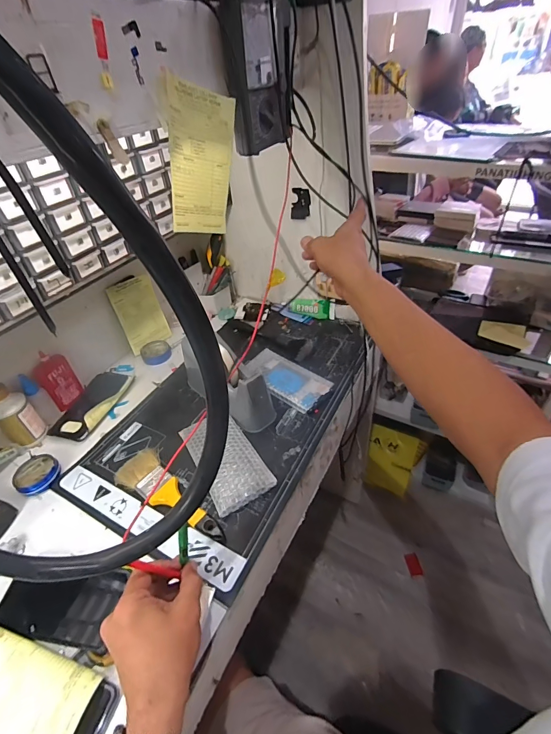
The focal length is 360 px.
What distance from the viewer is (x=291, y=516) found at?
1.769ft

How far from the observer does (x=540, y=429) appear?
339 millimetres

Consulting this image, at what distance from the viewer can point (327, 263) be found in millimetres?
469

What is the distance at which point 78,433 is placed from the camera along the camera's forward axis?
618 mm

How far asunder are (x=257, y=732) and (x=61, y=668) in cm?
28.3

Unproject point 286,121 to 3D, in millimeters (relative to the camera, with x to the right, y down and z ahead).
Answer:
(15, -353, 512)

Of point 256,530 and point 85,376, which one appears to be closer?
point 256,530

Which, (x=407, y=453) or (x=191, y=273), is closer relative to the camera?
(x=191, y=273)

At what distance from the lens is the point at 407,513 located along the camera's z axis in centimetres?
125.0

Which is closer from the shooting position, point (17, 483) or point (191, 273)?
point (17, 483)

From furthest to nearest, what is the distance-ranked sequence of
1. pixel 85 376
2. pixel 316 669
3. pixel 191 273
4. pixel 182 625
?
pixel 316 669 → pixel 191 273 → pixel 85 376 → pixel 182 625

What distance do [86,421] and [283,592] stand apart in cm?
82.5

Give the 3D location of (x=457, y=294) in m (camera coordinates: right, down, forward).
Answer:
(0.617, -0.246, 1.220)

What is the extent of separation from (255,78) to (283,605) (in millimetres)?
1231

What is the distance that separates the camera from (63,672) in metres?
0.37

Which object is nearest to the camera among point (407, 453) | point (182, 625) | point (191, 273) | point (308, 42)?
point (182, 625)

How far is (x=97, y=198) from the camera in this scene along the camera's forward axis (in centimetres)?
18.4

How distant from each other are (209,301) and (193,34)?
527mm

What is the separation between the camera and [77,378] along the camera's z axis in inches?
26.93

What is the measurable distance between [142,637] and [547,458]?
0.39 meters

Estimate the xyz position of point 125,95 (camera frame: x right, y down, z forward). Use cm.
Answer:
(-14.1, -25.5, 33.2)

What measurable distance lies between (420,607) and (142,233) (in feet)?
4.15

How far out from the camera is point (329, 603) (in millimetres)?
1084
